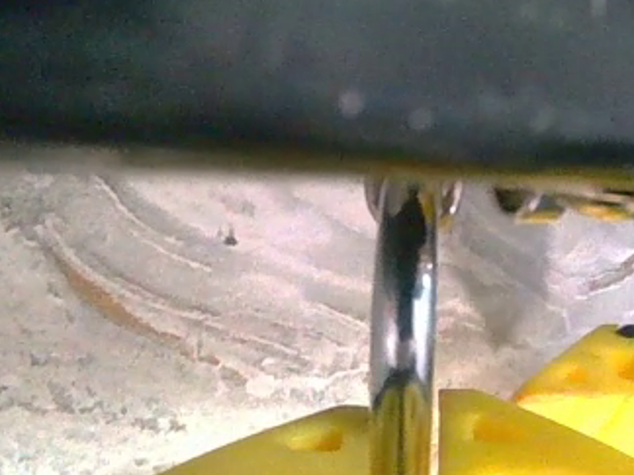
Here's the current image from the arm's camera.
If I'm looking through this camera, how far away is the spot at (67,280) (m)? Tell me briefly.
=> Estimated at 0.105 metres.
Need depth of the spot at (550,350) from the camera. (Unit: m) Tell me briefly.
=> Close to 0.184 metres.
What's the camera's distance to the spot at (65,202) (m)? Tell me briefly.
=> Roughly 0.103 metres from the viewpoint.
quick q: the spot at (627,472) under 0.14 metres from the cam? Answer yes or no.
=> yes
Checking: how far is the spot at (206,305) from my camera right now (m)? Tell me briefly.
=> 0.120 metres, roughly.
